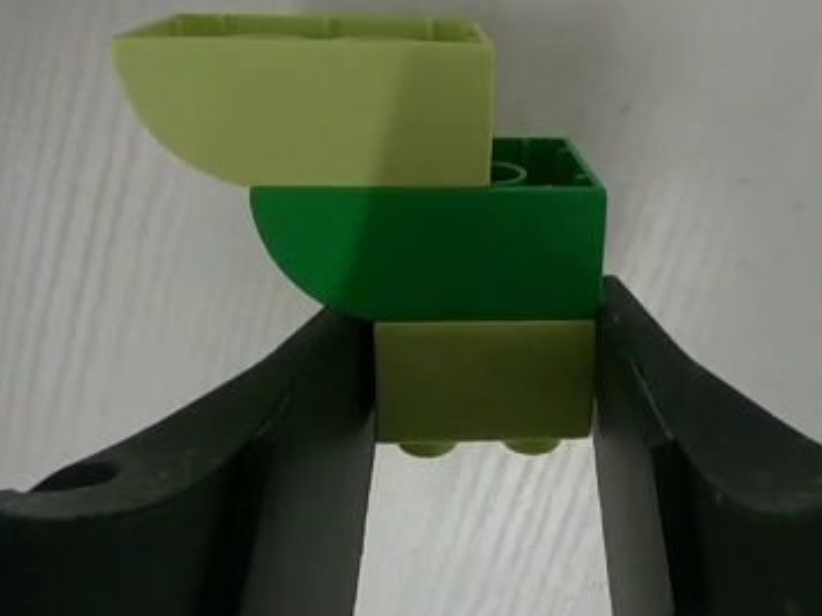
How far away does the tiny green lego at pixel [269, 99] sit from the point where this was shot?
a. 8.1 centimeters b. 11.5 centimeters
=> b.
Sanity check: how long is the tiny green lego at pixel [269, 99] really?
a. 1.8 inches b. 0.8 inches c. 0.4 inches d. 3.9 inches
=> a.
